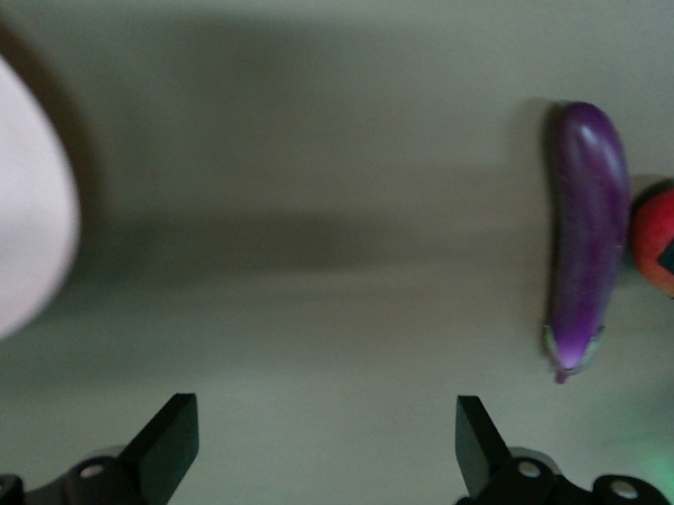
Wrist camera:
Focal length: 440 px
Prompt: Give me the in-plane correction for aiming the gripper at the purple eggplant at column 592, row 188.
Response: Right 15.3cm and up 8.4cm.

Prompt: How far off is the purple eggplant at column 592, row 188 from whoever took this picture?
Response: 26.2cm.

